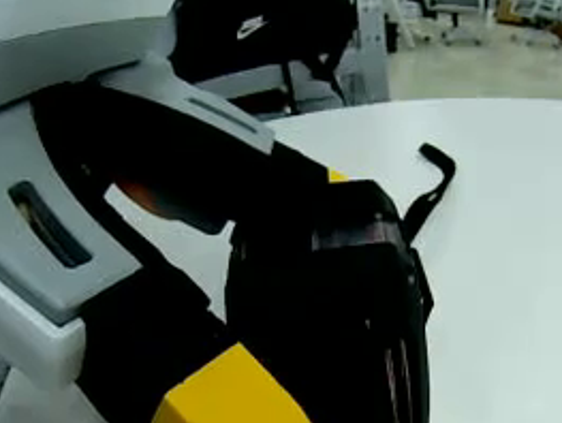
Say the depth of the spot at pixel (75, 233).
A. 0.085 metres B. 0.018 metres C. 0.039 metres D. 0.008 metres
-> A. 0.085 metres
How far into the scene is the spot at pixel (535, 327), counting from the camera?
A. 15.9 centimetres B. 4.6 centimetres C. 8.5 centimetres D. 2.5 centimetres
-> A. 15.9 centimetres
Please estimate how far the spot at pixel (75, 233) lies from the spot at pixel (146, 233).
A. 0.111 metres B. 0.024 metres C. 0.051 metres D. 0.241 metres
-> D. 0.241 metres
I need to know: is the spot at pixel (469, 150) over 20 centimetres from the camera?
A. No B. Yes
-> B. Yes
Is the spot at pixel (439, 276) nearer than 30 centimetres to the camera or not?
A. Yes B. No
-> A. Yes
